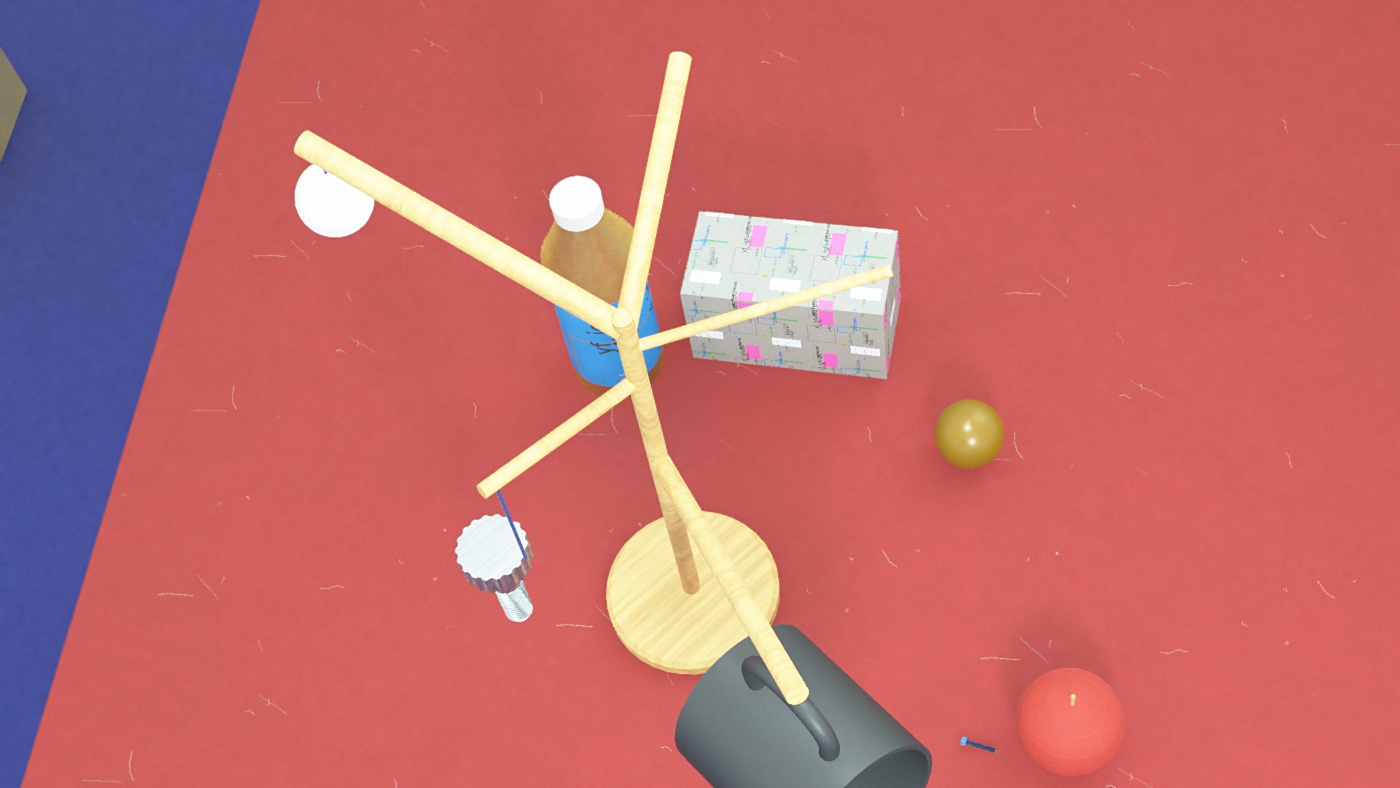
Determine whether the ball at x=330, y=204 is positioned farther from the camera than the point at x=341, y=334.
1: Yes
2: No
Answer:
2
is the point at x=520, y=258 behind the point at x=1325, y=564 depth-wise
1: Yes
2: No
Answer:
2
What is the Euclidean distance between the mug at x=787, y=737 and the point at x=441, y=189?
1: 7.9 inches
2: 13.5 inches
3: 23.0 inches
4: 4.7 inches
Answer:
3
